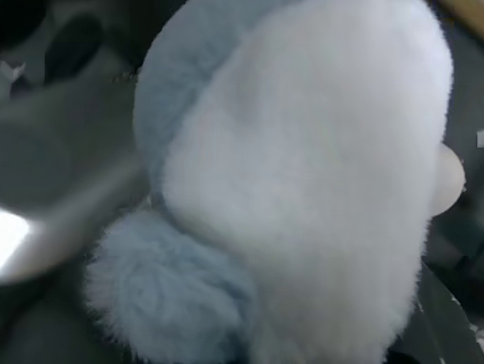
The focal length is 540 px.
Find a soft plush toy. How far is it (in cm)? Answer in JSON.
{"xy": [298, 163], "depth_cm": 5.9}
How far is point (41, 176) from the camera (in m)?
0.253
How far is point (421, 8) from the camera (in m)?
0.064
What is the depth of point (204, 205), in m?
0.060
